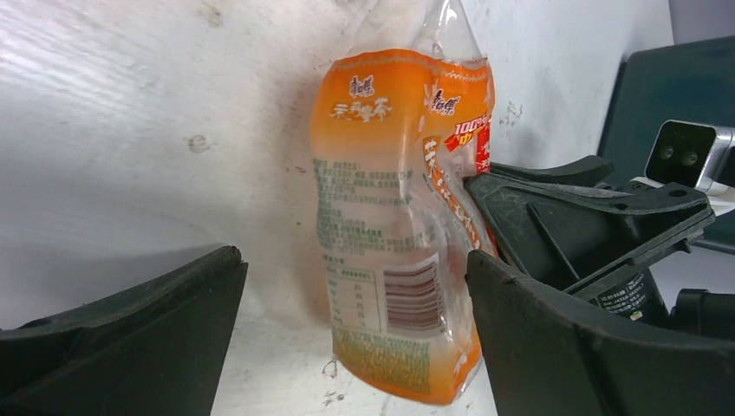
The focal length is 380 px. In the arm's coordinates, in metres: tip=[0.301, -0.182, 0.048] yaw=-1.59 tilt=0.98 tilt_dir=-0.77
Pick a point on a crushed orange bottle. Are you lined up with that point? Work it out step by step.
Crushed orange bottle: pixel (395, 217)
Spot straight below the gripper: (352, 255)
Gap right in the picture ≈ -0.003 m
Gap up in the picture ≈ 0.021 m
Picture right, in the arm's axes = (cos(yaw), sin(yaw)) = (cos(-1.59), sin(-1.59)) = (-0.019, -1.000)
Picture up, in the arm's axes = (-sin(yaw), cos(yaw)) = (1.000, -0.019)
Move = gap right × picture right + gap up × picture up = -0.003 × (-0.019, -1.000) + 0.021 × (1.000, -0.019) = (0.021, 0.003) m
Goal = tip + move = (0.301, -0.182) + (0.021, 0.003) = (0.322, -0.179) m
Distance to move = √(0.021² + 0.003²) = 0.021 m
Lined up (within 0.02 m)? 0.021 ≥ 0.02, so no
